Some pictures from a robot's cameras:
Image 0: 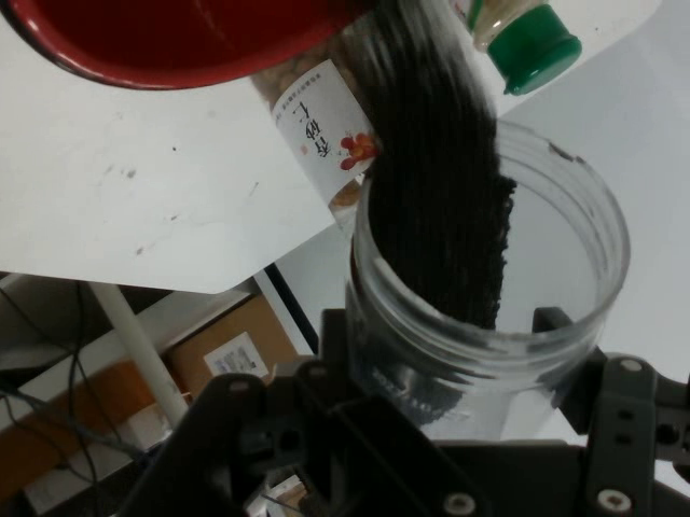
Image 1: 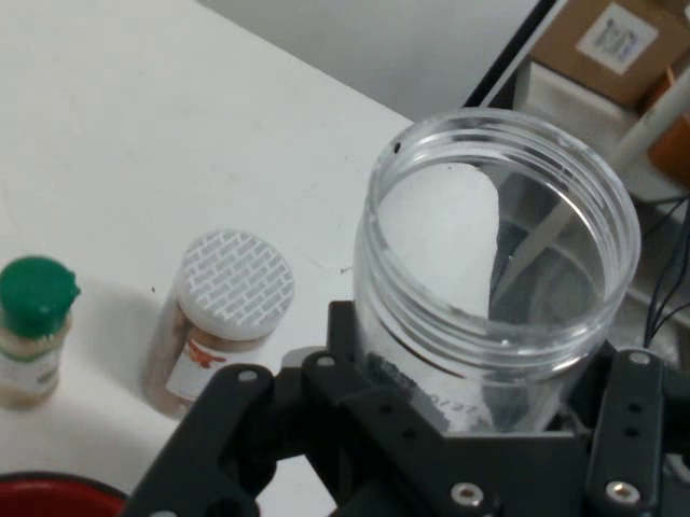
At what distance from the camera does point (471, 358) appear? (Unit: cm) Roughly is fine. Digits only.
15
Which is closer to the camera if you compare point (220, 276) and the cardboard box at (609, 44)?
point (220, 276)
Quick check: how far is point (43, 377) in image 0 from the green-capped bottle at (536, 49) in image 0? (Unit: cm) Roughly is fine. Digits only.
110
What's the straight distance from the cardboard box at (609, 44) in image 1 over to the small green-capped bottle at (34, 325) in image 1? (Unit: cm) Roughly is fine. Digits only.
108
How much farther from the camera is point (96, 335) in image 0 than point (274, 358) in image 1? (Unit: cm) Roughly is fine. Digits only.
77
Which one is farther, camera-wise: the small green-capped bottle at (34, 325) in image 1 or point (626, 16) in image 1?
point (626, 16) in image 1
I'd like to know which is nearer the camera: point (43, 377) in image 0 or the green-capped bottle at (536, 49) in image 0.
green-capped bottle at (536, 49) in image 0
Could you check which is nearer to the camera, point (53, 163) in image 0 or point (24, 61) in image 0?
point (24, 61) in image 0
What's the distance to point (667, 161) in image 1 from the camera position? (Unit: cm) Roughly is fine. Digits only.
108
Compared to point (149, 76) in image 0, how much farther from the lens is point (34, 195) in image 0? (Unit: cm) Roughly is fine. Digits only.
14
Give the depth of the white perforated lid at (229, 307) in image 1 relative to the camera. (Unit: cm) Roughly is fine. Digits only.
34
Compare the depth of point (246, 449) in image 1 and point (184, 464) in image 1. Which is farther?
point (246, 449) in image 1
